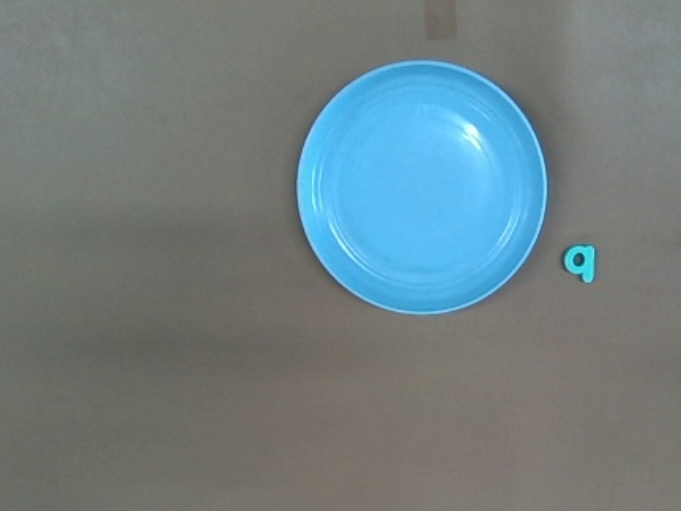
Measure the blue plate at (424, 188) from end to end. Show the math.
Physical size ≈ 19.9 cm
Opposite edges: (422, 60), (422, 314)
Size in pixels = 314 − 60 = 254 px
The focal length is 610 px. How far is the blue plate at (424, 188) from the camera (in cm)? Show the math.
Depth = focal length × physical size / size in pixels = 610 × 19.9 / 254 = 47.8 cm
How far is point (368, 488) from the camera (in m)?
0.594
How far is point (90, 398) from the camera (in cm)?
56.7
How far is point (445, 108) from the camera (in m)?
0.481
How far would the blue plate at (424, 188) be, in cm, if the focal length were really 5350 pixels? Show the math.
Depth = focal length × physical size / size in pixels = 5350 × 19.9 / 254 = 419.2 cm
